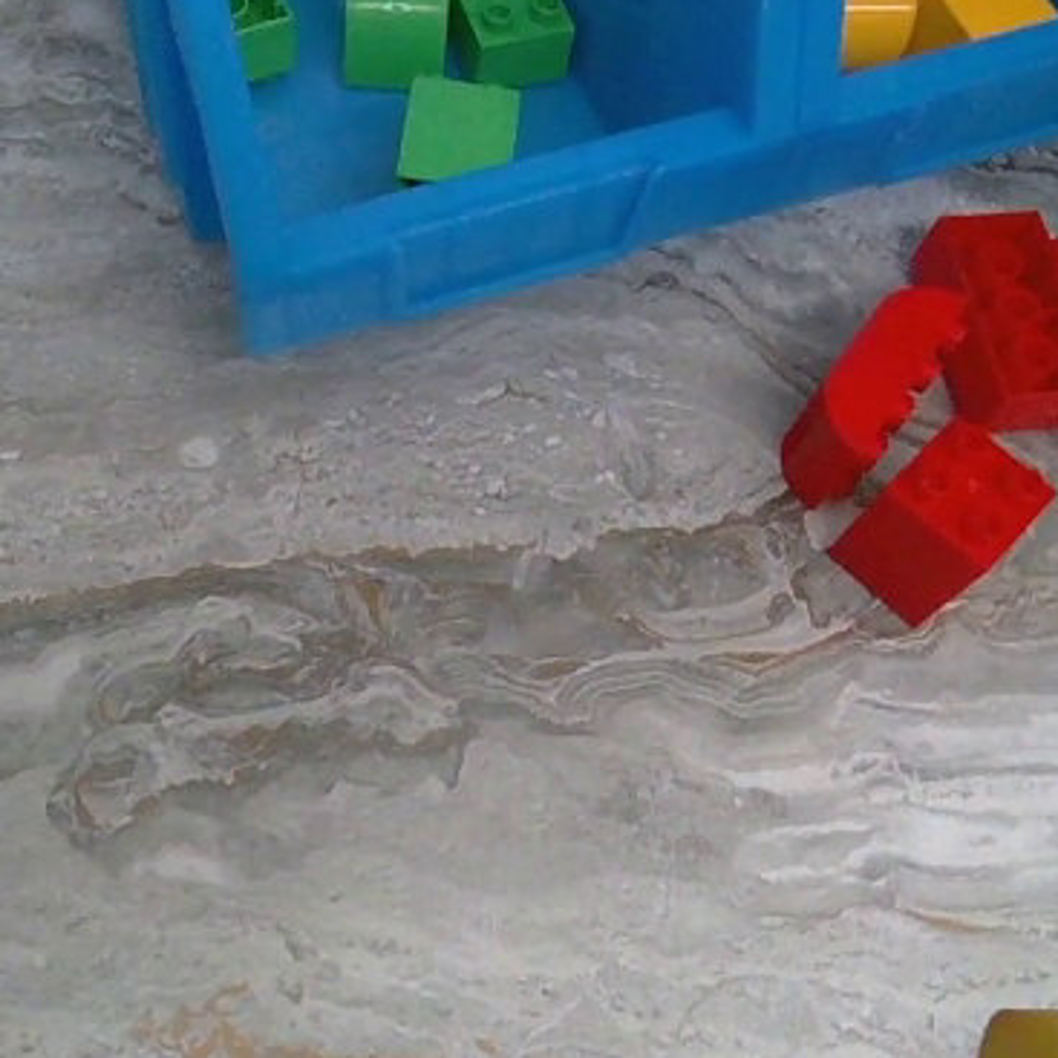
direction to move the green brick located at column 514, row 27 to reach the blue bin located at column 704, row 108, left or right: right
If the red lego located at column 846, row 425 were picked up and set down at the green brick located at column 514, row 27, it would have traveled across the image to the left.
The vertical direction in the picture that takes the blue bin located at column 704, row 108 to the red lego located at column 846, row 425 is down.
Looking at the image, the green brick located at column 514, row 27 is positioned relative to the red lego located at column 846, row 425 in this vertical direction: up.
